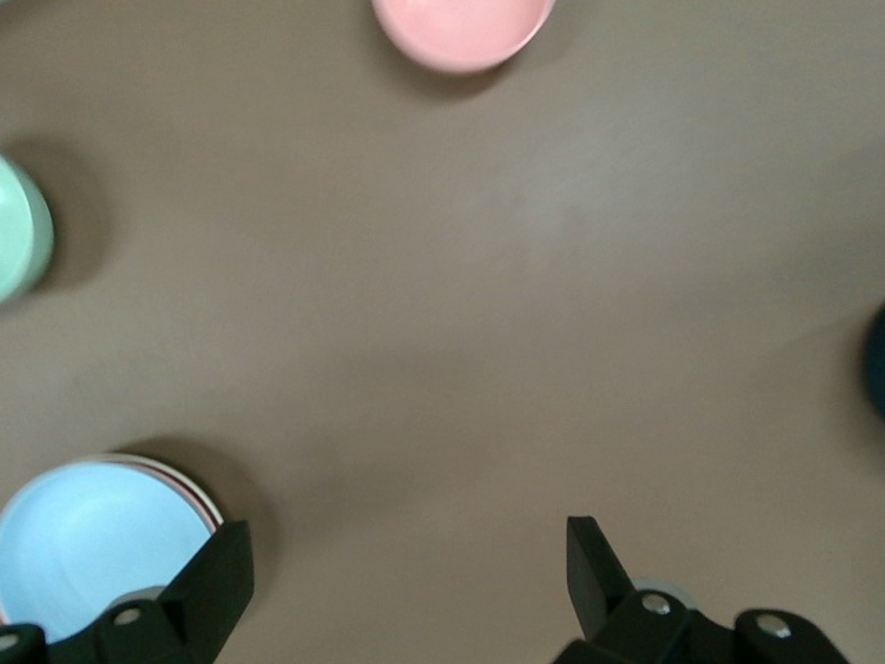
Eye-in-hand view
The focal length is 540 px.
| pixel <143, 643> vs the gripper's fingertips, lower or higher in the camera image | lower |
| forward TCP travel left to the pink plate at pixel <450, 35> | 309 mm |
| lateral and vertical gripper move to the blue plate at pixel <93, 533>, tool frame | left by 289 mm / down by 144 mm |
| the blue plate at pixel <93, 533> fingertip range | 425 mm |
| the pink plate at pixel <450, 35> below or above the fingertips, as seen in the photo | above |
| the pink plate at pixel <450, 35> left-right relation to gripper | right |
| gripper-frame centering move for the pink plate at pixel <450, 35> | right by 17 mm / up by 273 mm |
